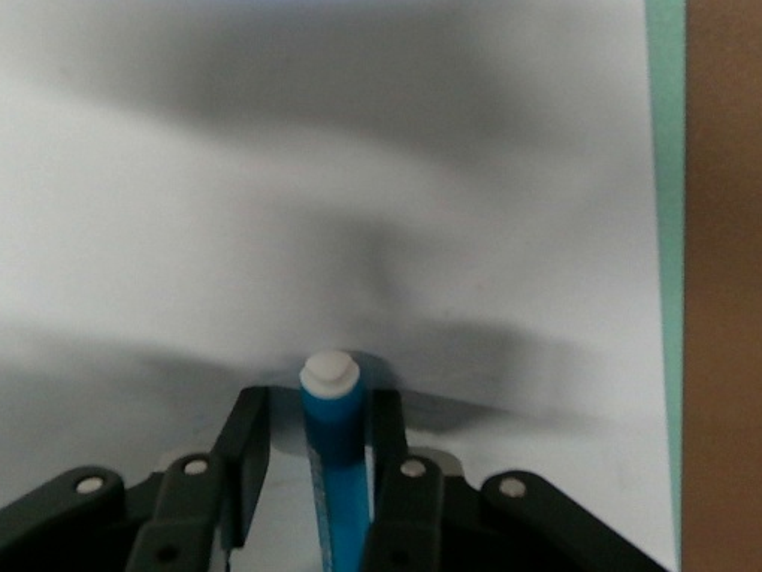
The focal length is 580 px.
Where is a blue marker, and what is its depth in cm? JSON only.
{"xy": [333, 392], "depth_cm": 14.0}
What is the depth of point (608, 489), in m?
0.17
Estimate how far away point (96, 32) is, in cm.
12.5
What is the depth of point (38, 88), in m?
0.13
